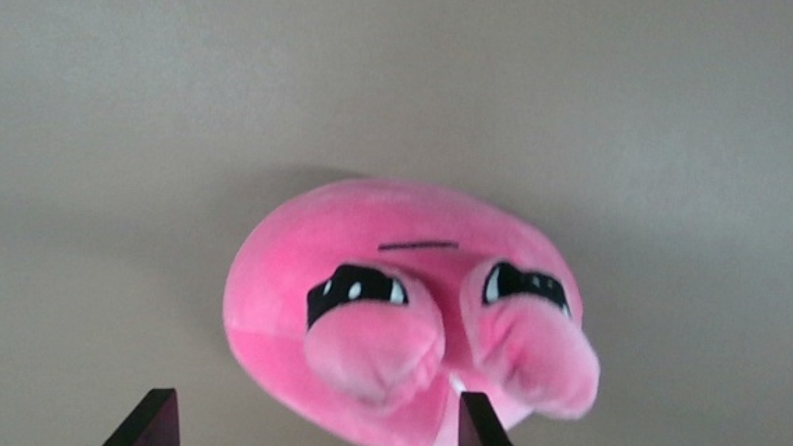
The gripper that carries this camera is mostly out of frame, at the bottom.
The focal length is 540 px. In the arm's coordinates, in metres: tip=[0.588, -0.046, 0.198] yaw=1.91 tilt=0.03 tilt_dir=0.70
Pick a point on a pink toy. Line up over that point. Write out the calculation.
Pink toy: at (382, 297)
Spot straight below the gripper: (321, 388)
Error right in the image ≈ 0.022 m
Error up in the image ≈ 0.033 m
Image right, in the arm's axes = (cos(yaw), sin(yaw)) = (cos(1.91), sin(1.91)) = (-0.333, 0.943)
Image up, in the arm's axes = (-sin(yaw), cos(yaw)) = (-0.943, -0.333)
Move = error right × image right + error up × image up = 0.022 × (-0.333, 0.943) + 0.033 × (-0.943, -0.333) = (-0.038, 0.010) m
New position = tip + move = (0.588, -0.046) + (-0.038, 0.010) = (0.550, -0.036) m
Distance to move = √((-0.038)² + 0.010²) = 0.039 m
Lined up to begin with (within 0.02 m)? 0.039 ≥ 0.02, so no
